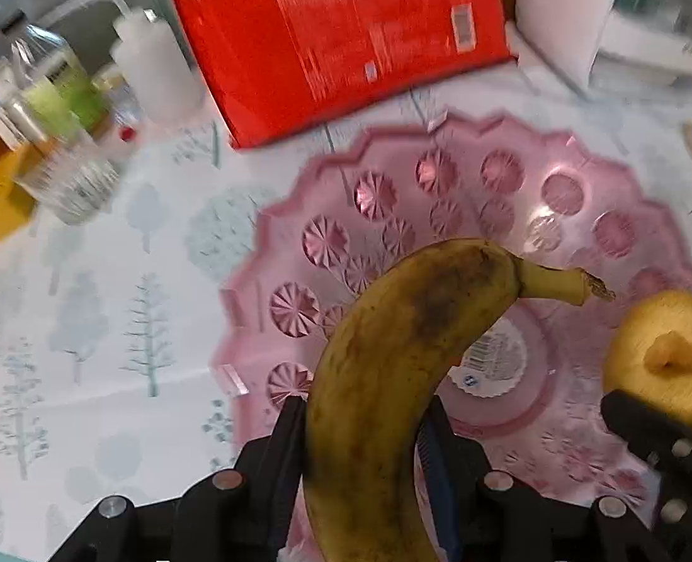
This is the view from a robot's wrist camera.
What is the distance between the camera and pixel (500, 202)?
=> Roughly 0.237 metres from the viewpoint.
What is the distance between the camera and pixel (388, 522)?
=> Roughly 0.088 metres from the viewpoint.
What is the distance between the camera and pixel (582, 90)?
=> Roughly 0.307 metres from the viewpoint.
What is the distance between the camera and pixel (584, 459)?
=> Roughly 0.168 metres from the viewpoint.
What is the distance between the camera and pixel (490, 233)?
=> Roughly 0.242 metres from the viewpoint.
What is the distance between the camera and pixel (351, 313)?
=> Roughly 0.113 metres from the viewpoint.
